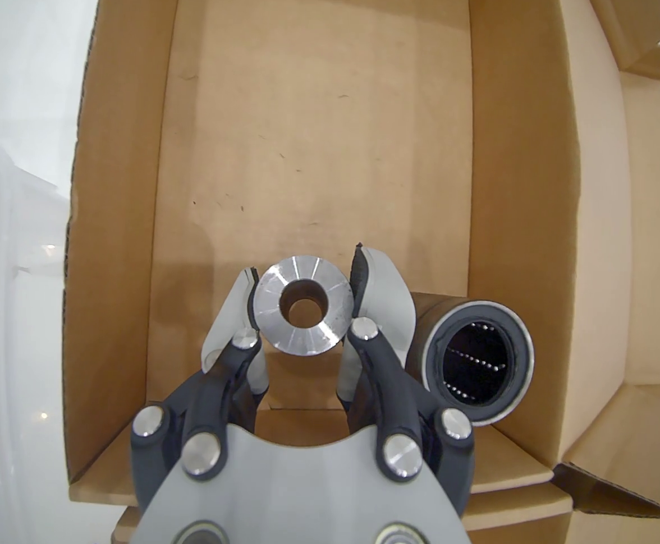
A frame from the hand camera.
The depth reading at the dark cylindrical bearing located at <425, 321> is 11.4 cm.
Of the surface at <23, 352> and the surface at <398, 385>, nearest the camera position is the surface at <398, 385>.
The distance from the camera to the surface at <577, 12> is 13.7 cm.
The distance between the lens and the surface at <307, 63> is 16.5 cm.
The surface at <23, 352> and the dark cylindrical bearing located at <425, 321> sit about 22.6 cm from each other.
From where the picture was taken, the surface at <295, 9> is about 16.3 cm away.
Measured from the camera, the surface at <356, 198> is 17.2 cm away.
